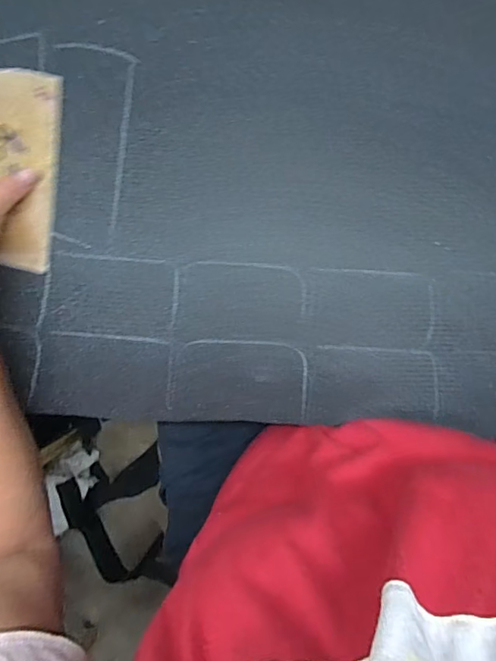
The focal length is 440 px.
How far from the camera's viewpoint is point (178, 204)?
37.8cm

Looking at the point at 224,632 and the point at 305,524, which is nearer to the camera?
the point at 224,632

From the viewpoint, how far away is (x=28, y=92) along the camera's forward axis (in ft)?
1.21

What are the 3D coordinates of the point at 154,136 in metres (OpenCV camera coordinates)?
(-0.081, -0.169, 0.376)

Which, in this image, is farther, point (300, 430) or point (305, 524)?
point (300, 430)

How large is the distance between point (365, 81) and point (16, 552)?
0.43 meters

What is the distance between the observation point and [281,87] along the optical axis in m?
0.36

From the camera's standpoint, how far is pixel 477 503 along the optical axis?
0.24 m

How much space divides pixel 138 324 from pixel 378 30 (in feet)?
1.08

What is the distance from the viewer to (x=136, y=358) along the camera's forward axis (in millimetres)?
384

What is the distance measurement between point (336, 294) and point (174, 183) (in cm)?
16.9

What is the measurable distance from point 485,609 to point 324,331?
21.4 centimetres

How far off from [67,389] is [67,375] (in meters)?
0.01

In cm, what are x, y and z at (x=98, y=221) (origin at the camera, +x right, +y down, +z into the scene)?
(-12.5, -9.3, 38.0)

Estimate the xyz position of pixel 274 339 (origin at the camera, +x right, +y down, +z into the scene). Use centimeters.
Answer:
(2.4, 0.6, 37.6)

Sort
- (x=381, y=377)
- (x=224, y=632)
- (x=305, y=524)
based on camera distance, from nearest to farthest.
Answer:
(x=224, y=632)
(x=305, y=524)
(x=381, y=377)

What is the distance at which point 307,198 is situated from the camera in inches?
14.35

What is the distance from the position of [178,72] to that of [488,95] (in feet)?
0.89

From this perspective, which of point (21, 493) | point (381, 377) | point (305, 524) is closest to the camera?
point (305, 524)

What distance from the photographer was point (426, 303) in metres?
0.36

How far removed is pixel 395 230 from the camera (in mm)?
361

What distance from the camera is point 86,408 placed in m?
0.39
